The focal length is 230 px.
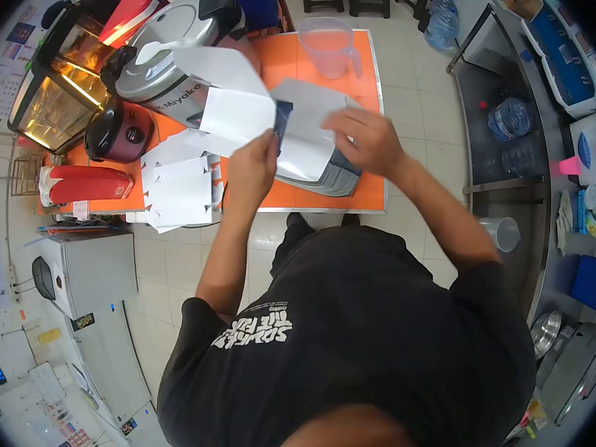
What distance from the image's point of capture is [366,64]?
0.606 metres

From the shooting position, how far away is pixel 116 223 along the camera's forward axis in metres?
1.689

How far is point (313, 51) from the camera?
1.977 ft

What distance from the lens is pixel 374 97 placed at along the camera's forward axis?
23.85 inches

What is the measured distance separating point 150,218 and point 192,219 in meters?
0.228

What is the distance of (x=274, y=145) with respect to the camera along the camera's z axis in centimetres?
36.0

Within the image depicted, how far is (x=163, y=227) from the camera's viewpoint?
75.6 centimetres

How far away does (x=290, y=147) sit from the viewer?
0.730 meters

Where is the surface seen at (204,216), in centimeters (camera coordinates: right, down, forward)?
(-31.0, -2.4, 71.3)

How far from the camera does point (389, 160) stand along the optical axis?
10.91 inches

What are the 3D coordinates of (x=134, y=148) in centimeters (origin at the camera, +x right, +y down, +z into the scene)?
(-64.5, -30.5, 70.2)

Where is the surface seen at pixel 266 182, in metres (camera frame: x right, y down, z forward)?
(-0.047, -0.062, 0.343)

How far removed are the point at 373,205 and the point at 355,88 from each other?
1.230 feet

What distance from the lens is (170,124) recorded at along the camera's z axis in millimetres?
1177
